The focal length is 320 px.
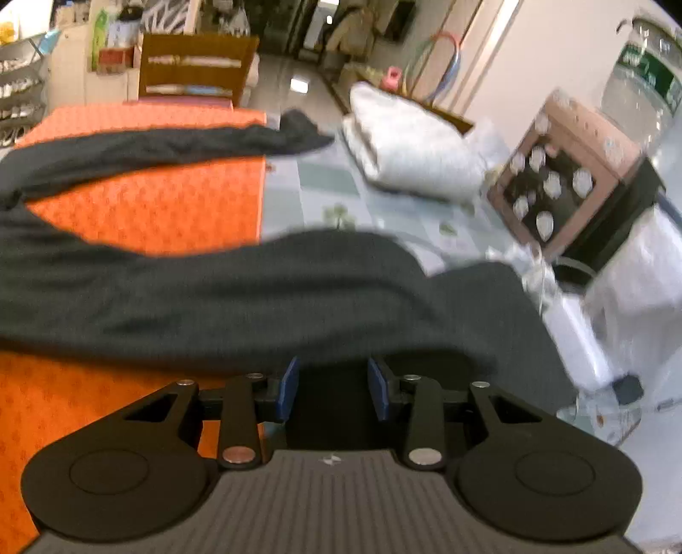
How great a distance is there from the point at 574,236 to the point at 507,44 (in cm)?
89.3

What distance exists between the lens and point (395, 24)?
2.98 metres

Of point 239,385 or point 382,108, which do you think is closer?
point 239,385

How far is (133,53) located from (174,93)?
1.54 metres

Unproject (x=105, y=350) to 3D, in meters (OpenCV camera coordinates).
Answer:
(-0.173, 0.048, 0.193)

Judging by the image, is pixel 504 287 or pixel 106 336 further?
pixel 504 287

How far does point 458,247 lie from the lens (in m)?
0.50

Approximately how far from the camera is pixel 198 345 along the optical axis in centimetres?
20.1

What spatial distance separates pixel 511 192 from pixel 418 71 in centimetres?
298.0

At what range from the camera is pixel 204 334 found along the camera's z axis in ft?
0.69

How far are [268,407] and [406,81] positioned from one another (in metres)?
3.69

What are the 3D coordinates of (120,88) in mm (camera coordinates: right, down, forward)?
(-1590, -1492, 1618)

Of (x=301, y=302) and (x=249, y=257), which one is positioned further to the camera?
(x=249, y=257)

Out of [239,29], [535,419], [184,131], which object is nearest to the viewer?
[535,419]

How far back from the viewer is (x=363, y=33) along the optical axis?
3557 millimetres

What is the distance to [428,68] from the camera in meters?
2.56

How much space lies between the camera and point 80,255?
0.25 metres

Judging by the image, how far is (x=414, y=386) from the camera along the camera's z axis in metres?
0.09

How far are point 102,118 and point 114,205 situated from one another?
1.066 feet

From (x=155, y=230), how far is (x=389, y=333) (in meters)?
0.29

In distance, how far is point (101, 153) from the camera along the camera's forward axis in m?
0.36

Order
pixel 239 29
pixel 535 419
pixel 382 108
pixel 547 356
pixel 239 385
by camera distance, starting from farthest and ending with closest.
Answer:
pixel 239 29
pixel 382 108
pixel 547 356
pixel 239 385
pixel 535 419

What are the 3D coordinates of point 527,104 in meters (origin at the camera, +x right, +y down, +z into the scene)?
(0.628, -0.596, 0.766)
